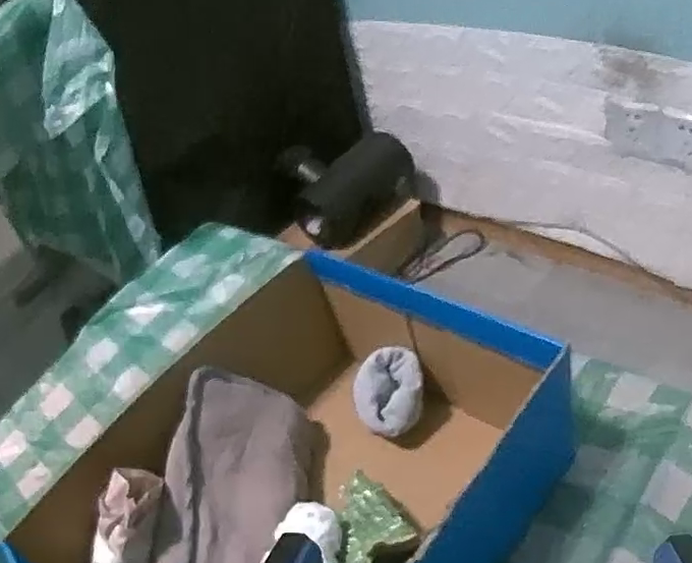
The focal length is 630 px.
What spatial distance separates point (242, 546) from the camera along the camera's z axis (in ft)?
1.195

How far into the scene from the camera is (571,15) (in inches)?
31.39

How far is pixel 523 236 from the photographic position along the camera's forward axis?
1.123 metres

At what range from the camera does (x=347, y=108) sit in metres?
1.178

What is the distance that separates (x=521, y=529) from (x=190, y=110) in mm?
813

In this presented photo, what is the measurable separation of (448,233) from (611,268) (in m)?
0.336

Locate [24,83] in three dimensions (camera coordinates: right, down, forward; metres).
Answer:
(-0.360, -0.225, 0.606)

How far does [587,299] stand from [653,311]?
0.115 metres

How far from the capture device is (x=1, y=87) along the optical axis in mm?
588

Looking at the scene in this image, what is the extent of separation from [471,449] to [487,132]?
73.6 centimetres

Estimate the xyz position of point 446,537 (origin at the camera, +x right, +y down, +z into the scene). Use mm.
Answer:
(44, 118, 272)

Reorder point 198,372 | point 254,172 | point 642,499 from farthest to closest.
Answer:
1. point 254,172
2. point 198,372
3. point 642,499

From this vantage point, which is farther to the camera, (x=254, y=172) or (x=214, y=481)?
(x=254, y=172)

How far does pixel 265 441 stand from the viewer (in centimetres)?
42.3

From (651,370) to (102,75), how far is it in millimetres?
840

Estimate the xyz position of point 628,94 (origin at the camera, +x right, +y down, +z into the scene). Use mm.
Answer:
(385, -282, 808)

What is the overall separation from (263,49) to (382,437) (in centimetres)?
76.2

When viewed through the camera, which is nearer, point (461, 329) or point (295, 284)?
point (461, 329)

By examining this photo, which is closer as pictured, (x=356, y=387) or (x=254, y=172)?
(x=356, y=387)

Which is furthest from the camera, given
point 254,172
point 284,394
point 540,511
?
point 254,172

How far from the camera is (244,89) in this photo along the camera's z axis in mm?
1007

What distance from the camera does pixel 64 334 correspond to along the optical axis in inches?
53.75

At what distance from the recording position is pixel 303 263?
47.8 cm
